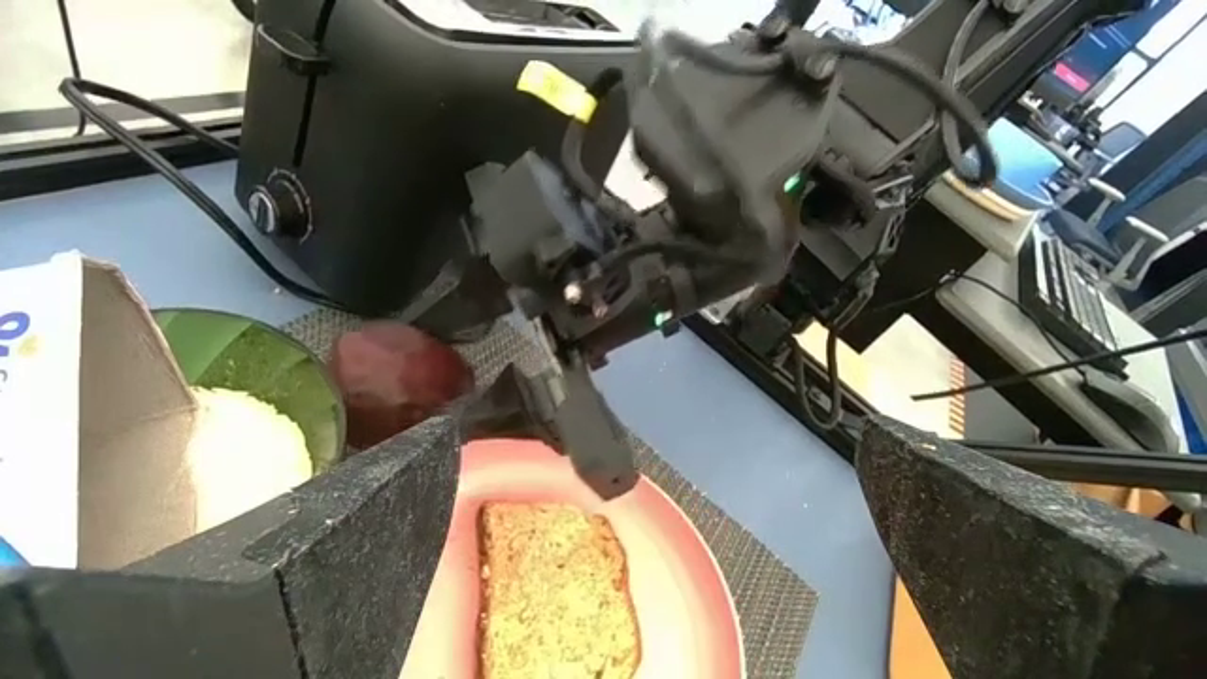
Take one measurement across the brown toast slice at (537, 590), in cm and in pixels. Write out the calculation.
Physical size ~ 7.6 cm
Edge pixels: (481, 590), (627, 590)
Apparent size = 627 - 481 = 146 px
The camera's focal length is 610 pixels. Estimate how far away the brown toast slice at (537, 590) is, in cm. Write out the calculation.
Distance from the camera = focal length * physical size / apparent size = 610 * 7.6 / 146 = 31.8 cm
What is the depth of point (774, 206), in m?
0.219
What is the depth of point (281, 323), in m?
0.351
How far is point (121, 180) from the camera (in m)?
0.367
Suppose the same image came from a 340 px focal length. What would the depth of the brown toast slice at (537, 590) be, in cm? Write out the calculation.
Distance from the camera = focal length * physical size / apparent size = 340 * 7.6 / 146 = 17.7 cm
